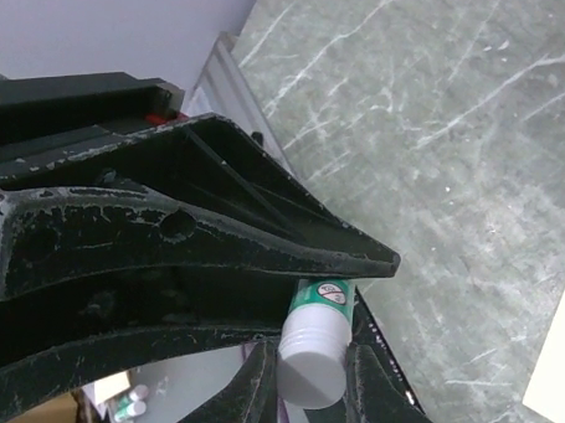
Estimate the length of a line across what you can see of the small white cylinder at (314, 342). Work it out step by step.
Physical size ≈ 1.7 cm
Endpoints: (281, 339), (346, 346)
Apparent size = sqrt((346 - 281)^2 + (346 - 339)^2) = 65 px
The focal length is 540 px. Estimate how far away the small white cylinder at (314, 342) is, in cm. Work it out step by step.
Distance = focal length * physical size / apparent size = 540 * 1.7 / 65 = 14.1 cm
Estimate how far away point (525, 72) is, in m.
0.349
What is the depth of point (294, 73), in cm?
53.5
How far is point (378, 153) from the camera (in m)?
0.447
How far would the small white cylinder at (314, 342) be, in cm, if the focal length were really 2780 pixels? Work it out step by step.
Distance = focal length * physical size / apparent size = 2780 * 1.7 / 65 = 72.7 cm
